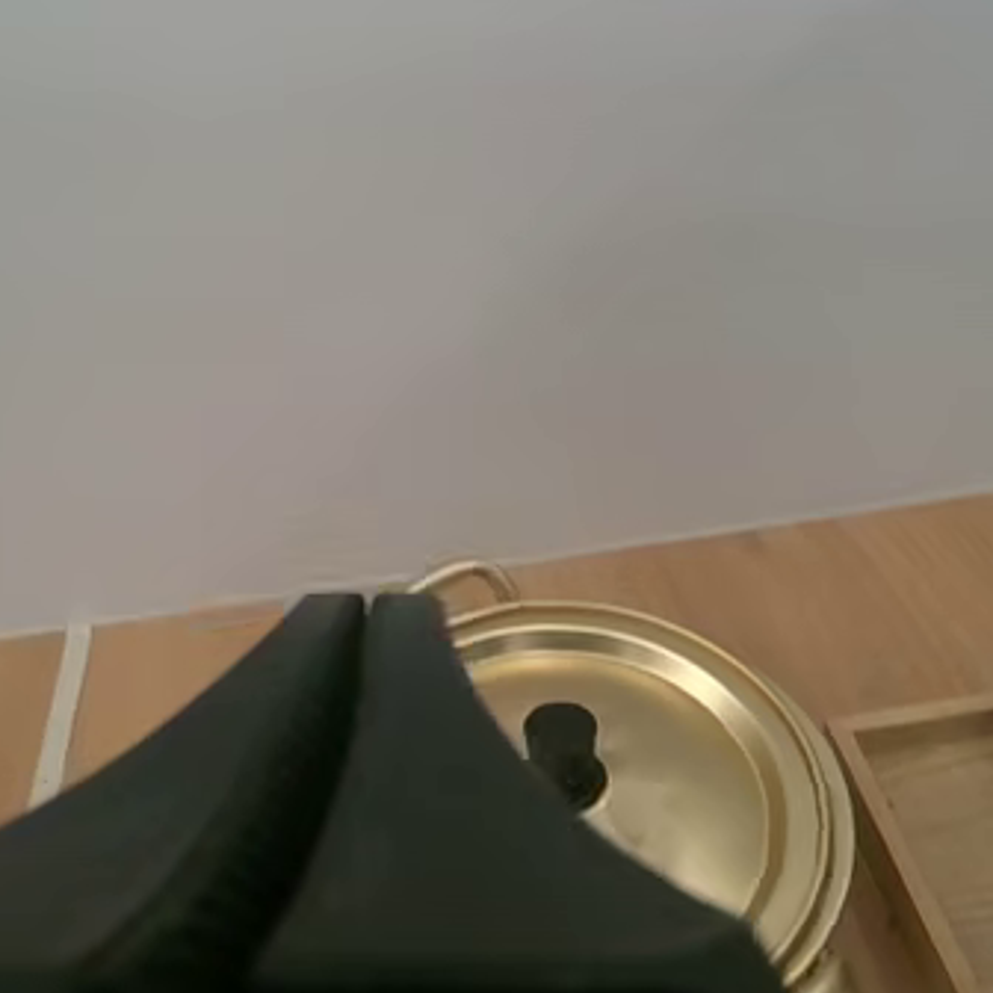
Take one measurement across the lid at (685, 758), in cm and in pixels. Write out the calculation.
Physical size ≈ 15.4 cm
Endpoints: (494, 608), (845, 884)
Size in the image = √((845 − 494)² + (884 − 608)²) = 447 px
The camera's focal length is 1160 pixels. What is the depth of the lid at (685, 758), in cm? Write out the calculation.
Distance from the camera = focal length × physical size / size in the image = 1160 × 15.4 / 447 = 40.0 cm
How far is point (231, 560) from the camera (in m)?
0.555
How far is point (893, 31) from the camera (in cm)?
46.4
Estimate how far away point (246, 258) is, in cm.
47.7
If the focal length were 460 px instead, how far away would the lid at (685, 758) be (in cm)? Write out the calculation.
Distance from the camera = focal length × physical size / size in the image = 460 × 15.4 / 447 = 15.8 cm
